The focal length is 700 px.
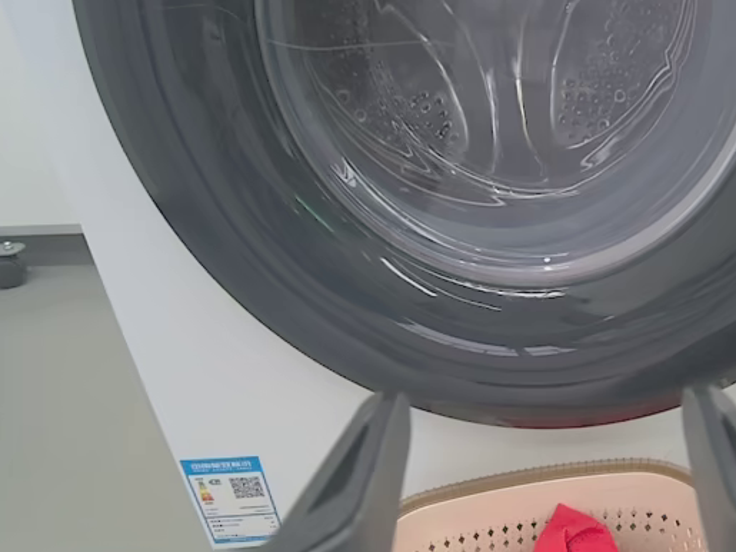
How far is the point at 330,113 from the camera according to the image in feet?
1.596

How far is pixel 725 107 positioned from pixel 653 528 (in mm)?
328

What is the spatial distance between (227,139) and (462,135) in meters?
0.153

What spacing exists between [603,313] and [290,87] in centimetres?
25.0

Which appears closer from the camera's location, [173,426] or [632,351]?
[632,351]

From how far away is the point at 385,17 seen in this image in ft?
1.520

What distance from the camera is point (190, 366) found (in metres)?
0.563

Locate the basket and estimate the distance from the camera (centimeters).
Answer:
(478, 514), 52.8 centimeters

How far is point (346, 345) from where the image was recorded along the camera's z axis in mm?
491

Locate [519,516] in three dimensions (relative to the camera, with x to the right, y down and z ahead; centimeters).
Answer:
(11.5, 18.8, 53.1)

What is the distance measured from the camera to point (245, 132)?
46.5cm

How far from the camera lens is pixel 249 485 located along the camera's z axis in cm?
61.8

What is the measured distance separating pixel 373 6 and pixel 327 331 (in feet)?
0.698

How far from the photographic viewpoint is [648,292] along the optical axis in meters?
0.439

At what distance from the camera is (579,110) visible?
1.532 ft

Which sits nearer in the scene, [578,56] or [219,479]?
[578,56]

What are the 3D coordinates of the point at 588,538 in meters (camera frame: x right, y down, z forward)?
(0.160, 0.196, 0.498)
